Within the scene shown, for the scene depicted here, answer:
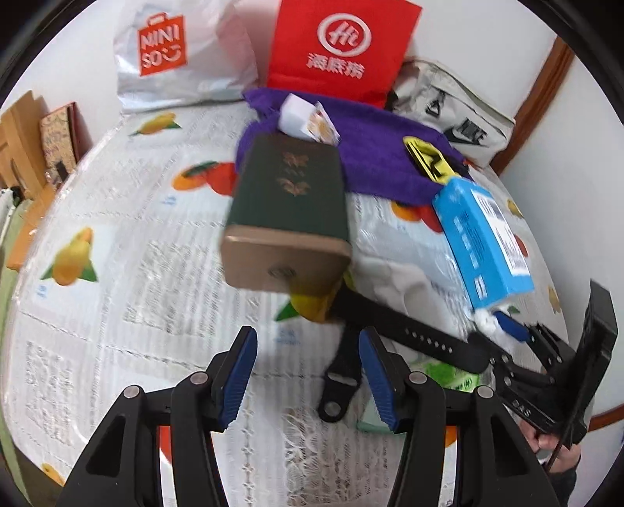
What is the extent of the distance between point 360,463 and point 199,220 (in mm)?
237

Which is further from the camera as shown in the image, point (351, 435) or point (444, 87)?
point (444, 87)

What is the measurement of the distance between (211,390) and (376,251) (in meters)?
0.192

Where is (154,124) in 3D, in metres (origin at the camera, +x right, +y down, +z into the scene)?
(-0.234, -0.222, 0.258)

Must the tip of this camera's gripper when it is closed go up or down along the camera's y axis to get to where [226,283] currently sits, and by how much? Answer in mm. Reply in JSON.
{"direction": "up", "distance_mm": 25}

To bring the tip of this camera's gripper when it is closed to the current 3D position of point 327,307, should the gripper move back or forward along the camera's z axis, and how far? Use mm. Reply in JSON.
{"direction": "forward", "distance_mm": 51}

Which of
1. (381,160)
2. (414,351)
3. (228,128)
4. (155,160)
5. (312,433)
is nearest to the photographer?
(312,433)

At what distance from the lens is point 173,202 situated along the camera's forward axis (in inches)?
7.85

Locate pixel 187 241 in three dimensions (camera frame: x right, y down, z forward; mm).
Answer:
(-102, -25, 184)

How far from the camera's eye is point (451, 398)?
0.067 meters

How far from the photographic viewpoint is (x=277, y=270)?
152 mm

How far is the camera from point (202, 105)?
0.301 m

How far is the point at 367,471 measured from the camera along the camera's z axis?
0.124 m

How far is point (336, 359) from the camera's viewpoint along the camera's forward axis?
0.532 feet

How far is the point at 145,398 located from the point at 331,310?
139 millimetres

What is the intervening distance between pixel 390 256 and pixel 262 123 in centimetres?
19.9

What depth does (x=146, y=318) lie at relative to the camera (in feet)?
0.473

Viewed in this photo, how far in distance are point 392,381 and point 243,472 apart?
0.121 meters

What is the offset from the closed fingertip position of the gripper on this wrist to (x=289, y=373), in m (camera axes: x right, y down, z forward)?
(-0.012, 0.035, 0.022)

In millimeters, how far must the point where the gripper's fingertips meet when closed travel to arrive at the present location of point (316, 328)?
44

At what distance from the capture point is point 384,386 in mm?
77

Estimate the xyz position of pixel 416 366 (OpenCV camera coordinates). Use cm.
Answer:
(7.7, 6.8, 14.9)

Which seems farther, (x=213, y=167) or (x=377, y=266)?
(x=213, y=167)

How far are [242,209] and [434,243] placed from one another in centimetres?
22.0

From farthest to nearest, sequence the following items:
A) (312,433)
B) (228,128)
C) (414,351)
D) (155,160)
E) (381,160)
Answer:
(381,160)
(228,128)
(155,160)
(414,351)
(312,433)

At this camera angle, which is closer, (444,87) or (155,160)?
(155,160)

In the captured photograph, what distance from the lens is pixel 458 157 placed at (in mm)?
322
